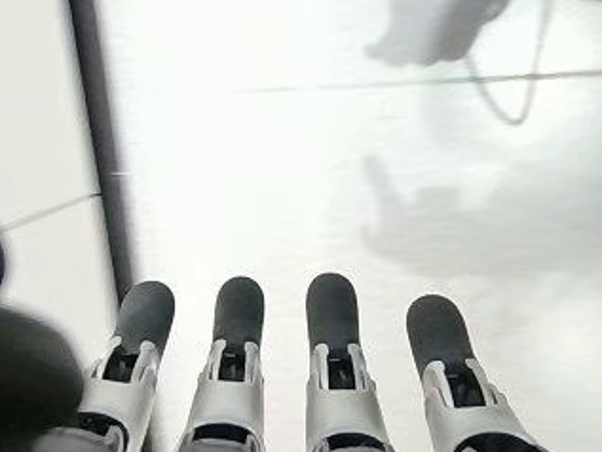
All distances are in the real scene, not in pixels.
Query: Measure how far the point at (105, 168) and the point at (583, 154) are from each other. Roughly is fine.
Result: 502 mm.
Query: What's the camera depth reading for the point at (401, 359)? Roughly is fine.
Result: 647 mm.
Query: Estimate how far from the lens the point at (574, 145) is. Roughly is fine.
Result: 555 mm.
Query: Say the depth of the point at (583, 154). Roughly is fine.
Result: 555 mm.
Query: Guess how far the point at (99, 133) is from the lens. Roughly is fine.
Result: 658 mm.
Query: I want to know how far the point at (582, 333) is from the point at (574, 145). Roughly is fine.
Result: 187 mm.
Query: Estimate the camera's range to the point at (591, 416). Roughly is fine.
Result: 609 mm.
